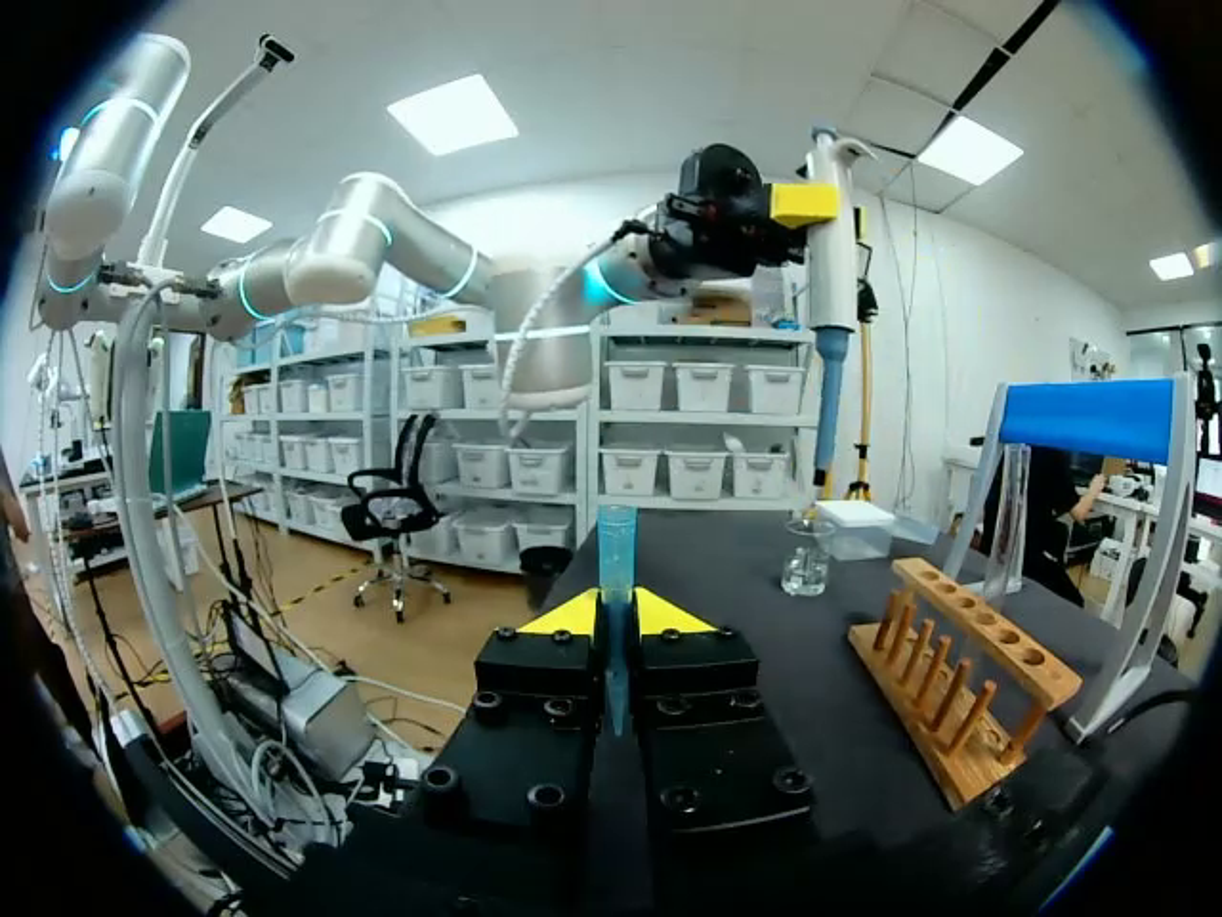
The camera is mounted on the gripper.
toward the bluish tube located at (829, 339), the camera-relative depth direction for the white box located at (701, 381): closer
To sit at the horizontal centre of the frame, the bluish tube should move left.
